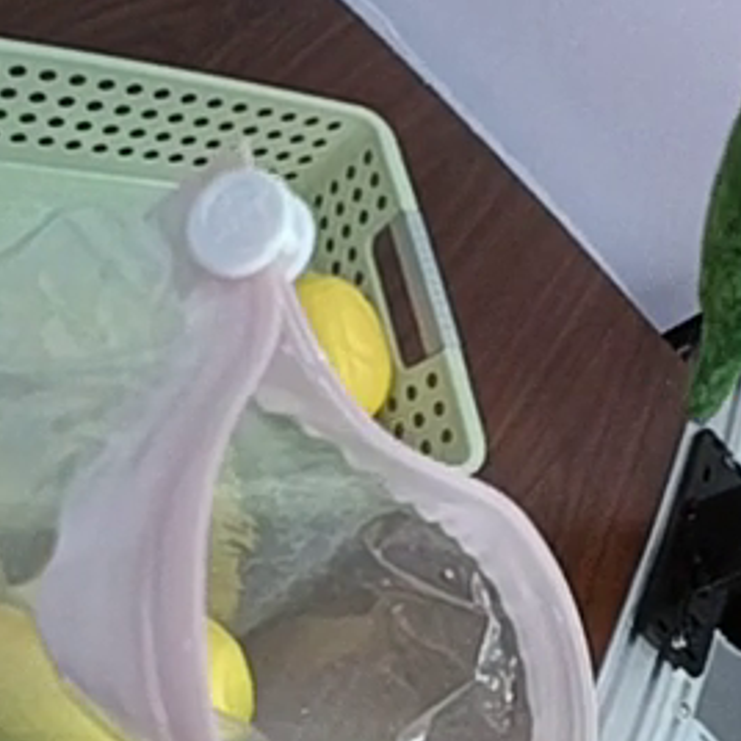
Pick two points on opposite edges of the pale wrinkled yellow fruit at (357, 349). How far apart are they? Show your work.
Real span ≈ 6.9 cm
Opposite edges: (321, 276), (383, 399)
Apparent span = √((383 - 321)² + (399 - 276)²) = 138 px
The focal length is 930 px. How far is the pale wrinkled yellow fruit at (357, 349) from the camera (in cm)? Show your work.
Distance from the camera = focal length · real span / apparent span = 930 · 6.9 / 138 = 46.5 cm
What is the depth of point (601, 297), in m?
0.685
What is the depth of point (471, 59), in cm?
71.4
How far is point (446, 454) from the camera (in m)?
0.438
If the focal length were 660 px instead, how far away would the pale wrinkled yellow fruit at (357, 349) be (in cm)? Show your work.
Distance from the camera = focal length · real span / apparent span = 660 · 6.9 / 138 = 33.0 cm
